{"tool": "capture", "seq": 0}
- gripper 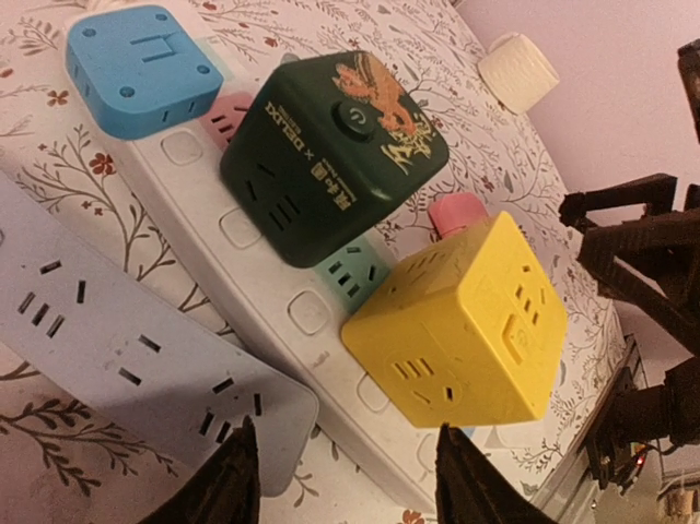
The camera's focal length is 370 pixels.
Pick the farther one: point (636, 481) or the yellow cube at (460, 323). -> Point (636, 481).
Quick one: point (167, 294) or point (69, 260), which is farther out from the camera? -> Point (167, 294).
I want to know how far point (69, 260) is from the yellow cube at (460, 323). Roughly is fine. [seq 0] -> 5 in.
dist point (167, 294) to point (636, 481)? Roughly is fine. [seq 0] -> 22 in.
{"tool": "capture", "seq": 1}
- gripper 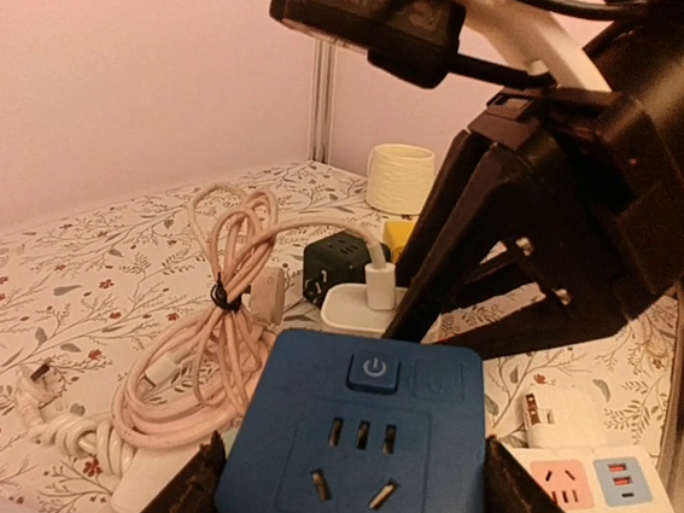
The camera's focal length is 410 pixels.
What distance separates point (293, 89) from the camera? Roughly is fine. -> 30 in.
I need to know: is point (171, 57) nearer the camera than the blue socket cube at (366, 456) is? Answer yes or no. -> No.
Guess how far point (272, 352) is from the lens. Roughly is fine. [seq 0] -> 5 in.
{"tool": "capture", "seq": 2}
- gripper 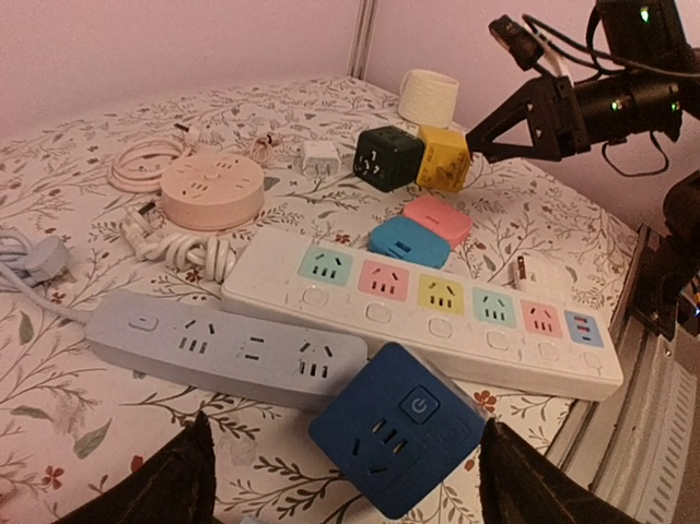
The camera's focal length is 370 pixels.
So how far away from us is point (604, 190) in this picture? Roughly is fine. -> 22 in.
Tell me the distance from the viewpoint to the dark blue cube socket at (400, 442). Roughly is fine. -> 5 in.
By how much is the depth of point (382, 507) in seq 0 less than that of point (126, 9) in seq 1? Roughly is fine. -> 13 in.
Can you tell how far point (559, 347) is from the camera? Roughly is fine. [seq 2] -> 9 in.
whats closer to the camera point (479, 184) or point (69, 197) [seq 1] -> Point (479, 184).
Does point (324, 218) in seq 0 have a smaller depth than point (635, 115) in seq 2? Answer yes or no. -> Yes.
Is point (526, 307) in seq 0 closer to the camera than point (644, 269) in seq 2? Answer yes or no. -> Yes.
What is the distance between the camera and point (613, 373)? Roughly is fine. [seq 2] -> 9 in.
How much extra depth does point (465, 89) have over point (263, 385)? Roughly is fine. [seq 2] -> 20 in.
